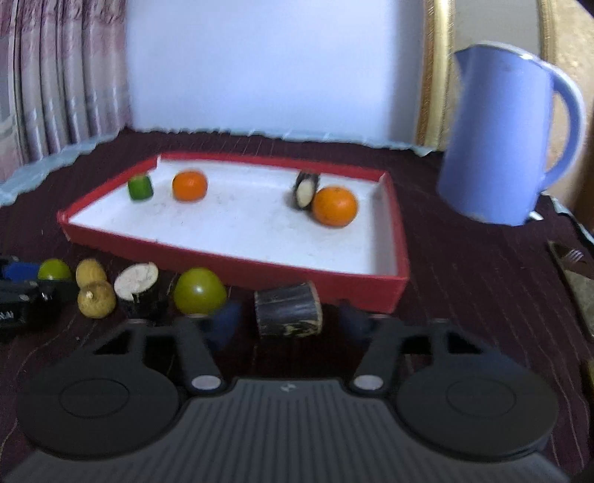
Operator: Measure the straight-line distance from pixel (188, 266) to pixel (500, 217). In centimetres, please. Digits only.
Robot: 35.0
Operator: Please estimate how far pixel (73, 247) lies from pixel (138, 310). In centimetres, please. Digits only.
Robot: 15.7
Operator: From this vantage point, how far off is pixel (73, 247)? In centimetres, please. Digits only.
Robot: 22.8
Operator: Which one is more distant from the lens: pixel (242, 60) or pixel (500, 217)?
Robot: pixel (242, 60)
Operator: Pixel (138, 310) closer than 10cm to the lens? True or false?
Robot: False.
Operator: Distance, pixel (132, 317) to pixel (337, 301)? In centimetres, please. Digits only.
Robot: 13.6
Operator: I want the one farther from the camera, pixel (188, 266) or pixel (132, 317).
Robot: pixel (188, 266)
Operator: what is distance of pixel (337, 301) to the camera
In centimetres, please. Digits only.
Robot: 17.5
